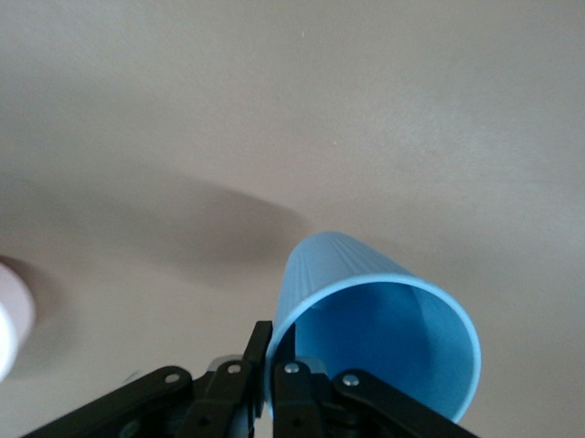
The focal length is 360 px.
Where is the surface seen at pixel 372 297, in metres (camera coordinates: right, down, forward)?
(0.047, 0.046, 0.218)

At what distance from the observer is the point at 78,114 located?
255 millimetres

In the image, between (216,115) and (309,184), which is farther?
(309,184)

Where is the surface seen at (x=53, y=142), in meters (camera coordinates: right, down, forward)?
(-0.179, -0.059, 0.259)

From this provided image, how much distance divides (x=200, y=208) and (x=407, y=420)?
22.6 centimetres

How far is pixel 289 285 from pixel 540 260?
0.28 metres

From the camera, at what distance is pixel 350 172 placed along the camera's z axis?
28.3 cm

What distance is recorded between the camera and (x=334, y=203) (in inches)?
11.38

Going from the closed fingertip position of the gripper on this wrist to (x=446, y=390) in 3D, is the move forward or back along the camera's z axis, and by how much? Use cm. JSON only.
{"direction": "back", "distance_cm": 2.6}

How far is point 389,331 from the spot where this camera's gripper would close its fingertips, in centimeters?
6.5

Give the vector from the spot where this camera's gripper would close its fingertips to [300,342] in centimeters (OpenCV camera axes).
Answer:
(1.3, 0.6, 3.7)

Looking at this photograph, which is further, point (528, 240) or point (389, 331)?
point (528, 240)

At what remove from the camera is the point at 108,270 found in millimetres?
289

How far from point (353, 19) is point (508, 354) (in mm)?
334

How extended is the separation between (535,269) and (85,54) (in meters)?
0.41

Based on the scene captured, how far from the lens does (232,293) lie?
0.998 feet

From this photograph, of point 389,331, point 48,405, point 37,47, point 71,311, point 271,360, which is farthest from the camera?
point 48,405

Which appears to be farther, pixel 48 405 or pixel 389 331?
pixel 48 405

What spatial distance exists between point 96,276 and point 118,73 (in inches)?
6.34

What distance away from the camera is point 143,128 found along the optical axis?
0.26 metres

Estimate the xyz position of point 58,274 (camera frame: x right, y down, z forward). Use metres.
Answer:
(-0.194, 0.042, 0.286)

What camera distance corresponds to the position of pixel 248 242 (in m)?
0.29

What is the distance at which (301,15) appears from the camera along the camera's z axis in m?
0.25

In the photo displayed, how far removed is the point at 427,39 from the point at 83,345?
14.75 inches

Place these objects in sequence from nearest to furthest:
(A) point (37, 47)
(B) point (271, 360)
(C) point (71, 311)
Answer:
(B) point (271, 360) < (A) point (37, 47) < (C) point (71, 311)

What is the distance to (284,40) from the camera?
0.829ft

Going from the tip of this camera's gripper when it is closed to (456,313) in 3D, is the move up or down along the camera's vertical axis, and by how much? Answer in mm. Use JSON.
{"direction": "up", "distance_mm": 29}
